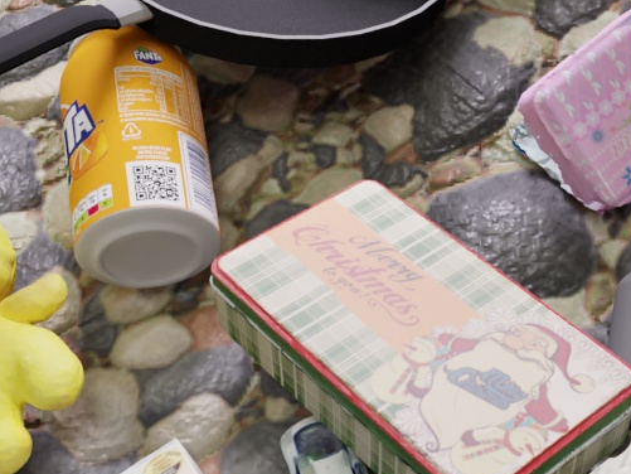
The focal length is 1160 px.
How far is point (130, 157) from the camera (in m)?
0.617
